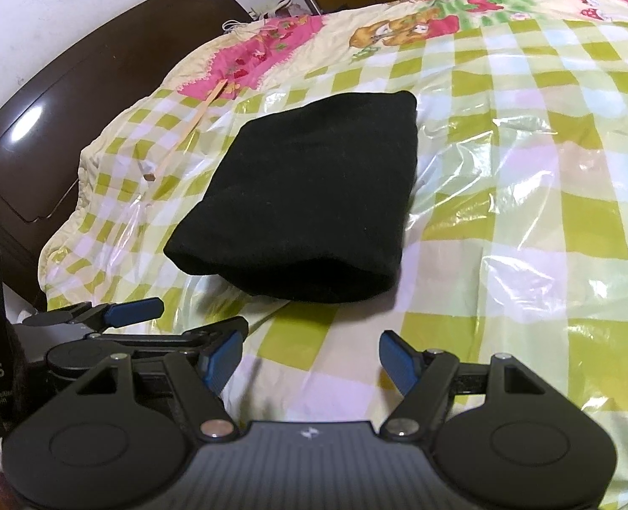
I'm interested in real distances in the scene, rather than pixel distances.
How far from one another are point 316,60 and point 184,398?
836 millimetres

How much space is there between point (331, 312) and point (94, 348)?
161mm

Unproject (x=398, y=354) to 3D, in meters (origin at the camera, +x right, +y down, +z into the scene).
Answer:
(0.032, 0.037, 0.111)

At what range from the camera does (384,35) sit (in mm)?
594

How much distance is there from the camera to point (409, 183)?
0.227 m

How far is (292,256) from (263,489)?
161 millimetres

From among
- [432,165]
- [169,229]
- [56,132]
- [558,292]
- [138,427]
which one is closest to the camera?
[138,427]

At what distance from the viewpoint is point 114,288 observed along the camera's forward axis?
1.501 ft

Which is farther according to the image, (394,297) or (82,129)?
(82,129)

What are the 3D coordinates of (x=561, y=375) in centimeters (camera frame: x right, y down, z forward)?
(13.0, 6.1, 11.7)

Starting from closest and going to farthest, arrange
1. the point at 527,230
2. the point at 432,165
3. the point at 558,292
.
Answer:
the point at 558,292
the point at 527,230
the point at 432,165

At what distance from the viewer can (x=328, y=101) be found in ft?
1.008

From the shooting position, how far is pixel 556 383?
11.6cm

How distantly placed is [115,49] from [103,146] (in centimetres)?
49.9

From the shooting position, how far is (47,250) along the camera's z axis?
62.8cm

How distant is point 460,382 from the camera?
8.1 cm

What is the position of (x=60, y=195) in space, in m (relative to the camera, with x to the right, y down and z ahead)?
(-0.755, -0.185, 0.700)

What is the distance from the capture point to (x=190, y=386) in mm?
71

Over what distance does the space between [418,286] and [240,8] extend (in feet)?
5.380

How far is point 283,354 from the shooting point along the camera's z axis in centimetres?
22.5

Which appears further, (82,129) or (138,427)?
(82,129)

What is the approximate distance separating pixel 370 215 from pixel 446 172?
3.92 inches

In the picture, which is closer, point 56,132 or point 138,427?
point 138,427
